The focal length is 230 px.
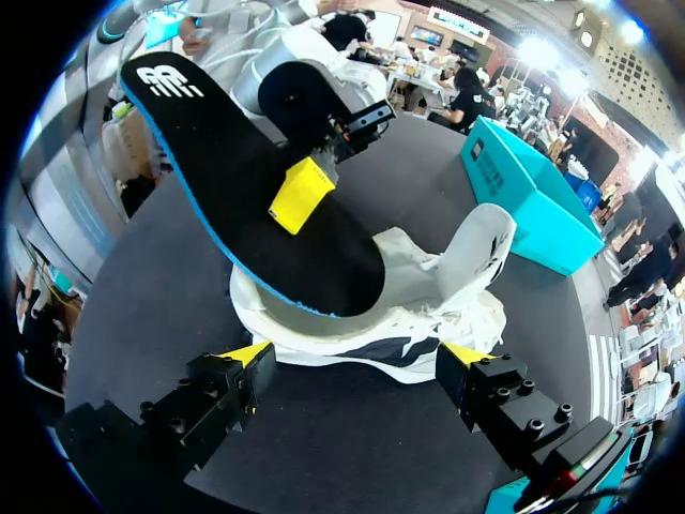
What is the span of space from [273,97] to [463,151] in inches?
22.14

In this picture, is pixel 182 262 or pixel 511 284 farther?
pixel 511 284

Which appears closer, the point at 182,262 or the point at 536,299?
the point at 182,262

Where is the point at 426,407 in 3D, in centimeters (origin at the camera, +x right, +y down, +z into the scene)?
(7.4, 15.6, 20.0)

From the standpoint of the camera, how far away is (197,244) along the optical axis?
25.0 centimetres

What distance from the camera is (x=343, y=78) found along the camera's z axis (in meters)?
0.195

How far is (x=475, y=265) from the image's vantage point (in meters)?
0.133

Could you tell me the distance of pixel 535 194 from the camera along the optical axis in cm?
25.3

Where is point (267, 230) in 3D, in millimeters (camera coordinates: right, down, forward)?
(-46, -17, 107)

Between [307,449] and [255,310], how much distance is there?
0.151 metres

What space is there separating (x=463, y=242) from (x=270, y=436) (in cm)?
24.0

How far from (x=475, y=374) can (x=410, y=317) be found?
0.236 feet

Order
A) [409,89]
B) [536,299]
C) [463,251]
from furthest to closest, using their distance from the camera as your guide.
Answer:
1. [409,89]
2. [536,299]
3. [463,251]

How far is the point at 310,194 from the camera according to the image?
4.79 inches

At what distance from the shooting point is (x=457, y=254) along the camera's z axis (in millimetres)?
151

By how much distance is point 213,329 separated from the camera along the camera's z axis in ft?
0.660

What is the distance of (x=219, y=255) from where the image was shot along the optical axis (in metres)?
0.250
